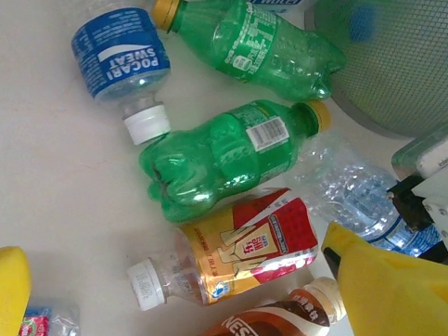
Which direction, right or left, would a camera pan that heads away from the Pocari Sweat bottle near (118, 48)?
Answer: right
If the photo were cut vertically halfway between the Pocari Sweat bottle near (118, 48) and the green bottle near (246, 146), would the green bottle near (246, 146) be on the left or right piece?
Answer: right
In the camera view, is neither 'the gripper is right of the green bottle near (246, 146)' nor 'the green bottle near (246, 146) is left of the gripper' false?
Answer: no
Would a line sliding down from the top of the photo reach the Pocari Sweat bottle near (118, 48) before the green bottle near (246, 146)?
Answer: yes
